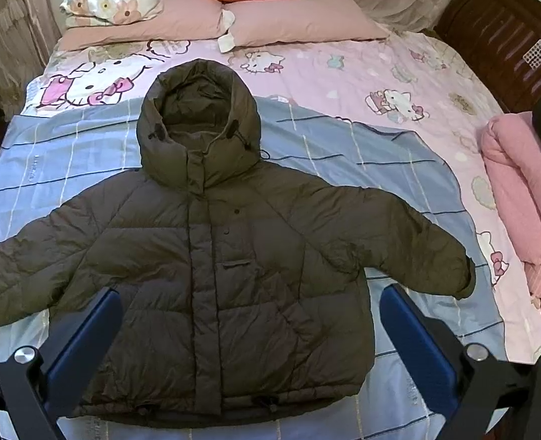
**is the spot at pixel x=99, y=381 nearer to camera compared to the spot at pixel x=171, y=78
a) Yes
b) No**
a

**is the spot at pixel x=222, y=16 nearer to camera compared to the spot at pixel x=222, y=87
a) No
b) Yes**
a

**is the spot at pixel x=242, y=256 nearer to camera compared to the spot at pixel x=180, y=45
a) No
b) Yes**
b

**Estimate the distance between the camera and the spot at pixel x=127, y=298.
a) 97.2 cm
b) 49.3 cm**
b

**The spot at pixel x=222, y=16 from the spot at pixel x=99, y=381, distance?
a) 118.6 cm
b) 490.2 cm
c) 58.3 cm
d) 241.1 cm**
a

